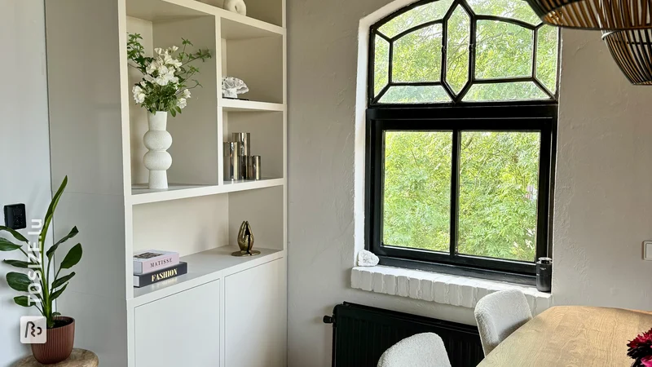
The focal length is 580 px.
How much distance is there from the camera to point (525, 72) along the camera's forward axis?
8.78ft

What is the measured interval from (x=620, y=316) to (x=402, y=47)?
5.35 feet

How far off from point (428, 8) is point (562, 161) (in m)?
1.02

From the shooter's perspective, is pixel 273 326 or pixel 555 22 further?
pixel 273 326

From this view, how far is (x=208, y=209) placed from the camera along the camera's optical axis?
3.24 meters

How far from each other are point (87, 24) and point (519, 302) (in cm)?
201

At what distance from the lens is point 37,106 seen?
7.86 feet

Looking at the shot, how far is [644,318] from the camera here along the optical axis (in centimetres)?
210

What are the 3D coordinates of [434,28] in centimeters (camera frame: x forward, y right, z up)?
(290, 55, 78)

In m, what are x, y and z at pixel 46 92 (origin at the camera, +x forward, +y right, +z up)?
(2.43, -1.18, 0.38)

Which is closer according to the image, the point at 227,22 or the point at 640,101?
the point at 640,101

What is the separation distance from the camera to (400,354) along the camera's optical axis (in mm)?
1598

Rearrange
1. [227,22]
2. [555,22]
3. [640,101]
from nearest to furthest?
[555,22] → [640,101] → [227,22]

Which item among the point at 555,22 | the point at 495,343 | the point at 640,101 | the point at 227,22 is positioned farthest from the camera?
the point at 227,22

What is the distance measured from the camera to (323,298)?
10.5ft

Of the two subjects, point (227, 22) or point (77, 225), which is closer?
point (77, 225)

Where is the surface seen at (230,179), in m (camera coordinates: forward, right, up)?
(3.06, -0.51, 0.02)

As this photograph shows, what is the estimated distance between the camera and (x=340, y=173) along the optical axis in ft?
10.1

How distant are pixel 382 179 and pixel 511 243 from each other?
29.3 inches

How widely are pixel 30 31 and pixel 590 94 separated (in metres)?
2.34

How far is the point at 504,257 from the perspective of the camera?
9.21 feet

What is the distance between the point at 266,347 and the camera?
3.15 metres

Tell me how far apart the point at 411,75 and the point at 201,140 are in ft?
3.66
